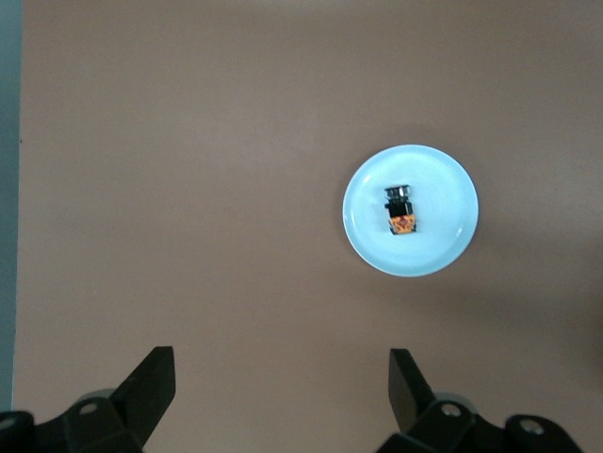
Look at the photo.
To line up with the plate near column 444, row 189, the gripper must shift right.
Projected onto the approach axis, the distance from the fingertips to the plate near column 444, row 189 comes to 0.359 meters.
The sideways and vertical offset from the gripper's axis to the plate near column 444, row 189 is 0.207 meters right and 0.089 meters up.
